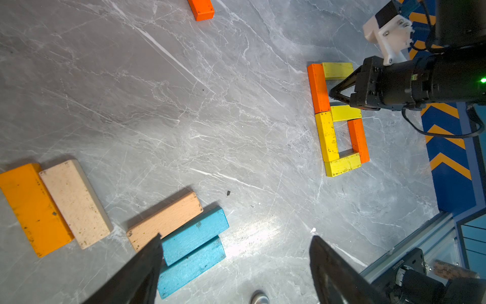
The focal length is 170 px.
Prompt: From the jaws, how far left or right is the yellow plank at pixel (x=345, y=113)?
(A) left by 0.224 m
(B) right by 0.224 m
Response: (B)

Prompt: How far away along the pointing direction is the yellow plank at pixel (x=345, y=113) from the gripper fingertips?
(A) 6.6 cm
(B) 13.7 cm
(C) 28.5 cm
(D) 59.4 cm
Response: (C)

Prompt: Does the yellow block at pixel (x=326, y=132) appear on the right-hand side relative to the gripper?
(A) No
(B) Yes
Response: (B)

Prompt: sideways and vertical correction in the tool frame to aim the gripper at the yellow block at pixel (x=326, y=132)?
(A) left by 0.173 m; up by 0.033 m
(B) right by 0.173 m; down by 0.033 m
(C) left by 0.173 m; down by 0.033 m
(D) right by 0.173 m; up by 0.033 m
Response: (B)

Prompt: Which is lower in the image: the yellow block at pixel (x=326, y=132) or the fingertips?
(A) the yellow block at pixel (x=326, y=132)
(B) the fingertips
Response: (B)

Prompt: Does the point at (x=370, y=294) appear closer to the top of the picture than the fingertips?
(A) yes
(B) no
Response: (B)

